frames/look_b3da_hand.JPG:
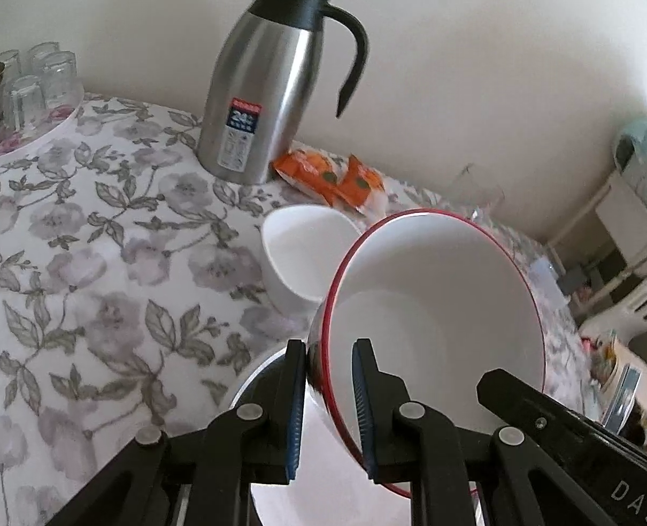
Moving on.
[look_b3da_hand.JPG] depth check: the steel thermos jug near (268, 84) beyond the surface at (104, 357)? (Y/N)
Y
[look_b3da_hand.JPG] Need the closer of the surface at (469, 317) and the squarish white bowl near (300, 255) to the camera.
surface at (469, 317)
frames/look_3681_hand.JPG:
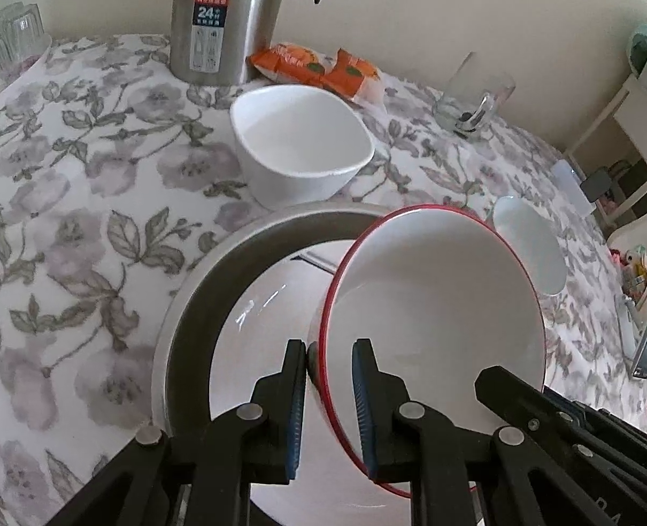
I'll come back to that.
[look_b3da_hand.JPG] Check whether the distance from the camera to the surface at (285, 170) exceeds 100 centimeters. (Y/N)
N
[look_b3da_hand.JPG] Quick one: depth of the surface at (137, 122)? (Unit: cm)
41.0
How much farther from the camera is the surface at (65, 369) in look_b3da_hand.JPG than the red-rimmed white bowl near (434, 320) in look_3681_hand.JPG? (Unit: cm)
4.6
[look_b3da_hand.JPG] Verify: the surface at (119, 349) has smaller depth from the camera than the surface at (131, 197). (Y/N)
Y
